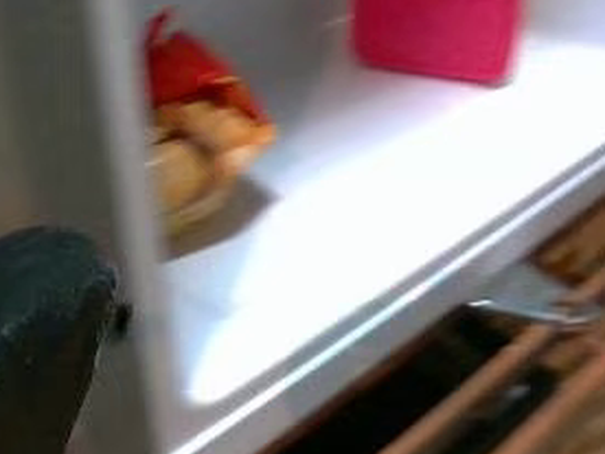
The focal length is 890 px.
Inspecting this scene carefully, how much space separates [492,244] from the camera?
384 millimetres

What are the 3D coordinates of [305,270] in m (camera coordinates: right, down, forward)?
(0.001, 0.017, 0.346)

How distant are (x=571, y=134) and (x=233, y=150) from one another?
0.196 m

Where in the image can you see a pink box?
(435,16)

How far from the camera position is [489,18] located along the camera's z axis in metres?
0.483

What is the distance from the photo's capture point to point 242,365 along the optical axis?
0.981 feet

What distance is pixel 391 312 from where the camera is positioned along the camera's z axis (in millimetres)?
341

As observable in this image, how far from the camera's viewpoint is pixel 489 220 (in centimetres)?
38.9

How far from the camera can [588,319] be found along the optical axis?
1.269ft

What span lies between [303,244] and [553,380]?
0.404ft

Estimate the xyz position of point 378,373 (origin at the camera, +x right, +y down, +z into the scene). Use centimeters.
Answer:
(3.1, 5.9, 35.8)

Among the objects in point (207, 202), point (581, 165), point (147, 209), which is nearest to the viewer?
point (147, 209)

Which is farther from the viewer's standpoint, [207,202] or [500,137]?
[500,137]

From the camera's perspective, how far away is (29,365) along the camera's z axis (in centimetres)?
7.9

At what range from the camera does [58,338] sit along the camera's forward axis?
8.6cm

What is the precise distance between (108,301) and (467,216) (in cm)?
30.2

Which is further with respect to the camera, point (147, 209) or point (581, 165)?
point (581, 165)

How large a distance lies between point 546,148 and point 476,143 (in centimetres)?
3.6
